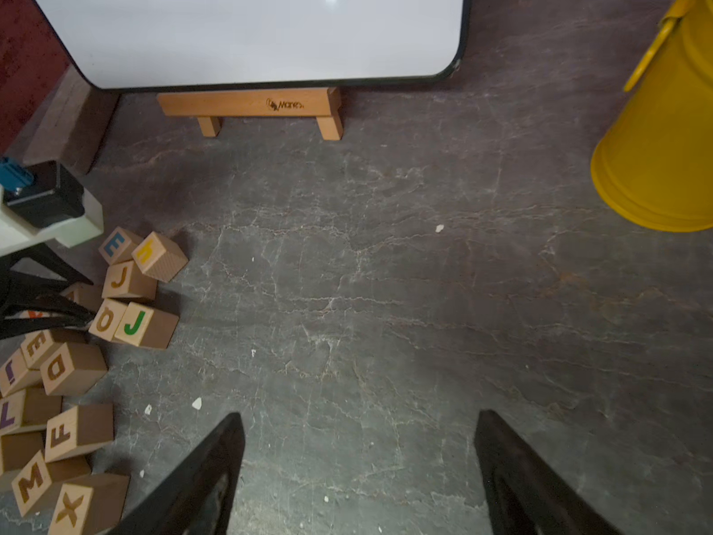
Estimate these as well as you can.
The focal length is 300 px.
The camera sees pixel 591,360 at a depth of 19.4 cm.
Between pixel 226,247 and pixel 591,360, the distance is 30.5 cm.
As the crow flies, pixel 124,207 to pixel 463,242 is 37.6 cm.
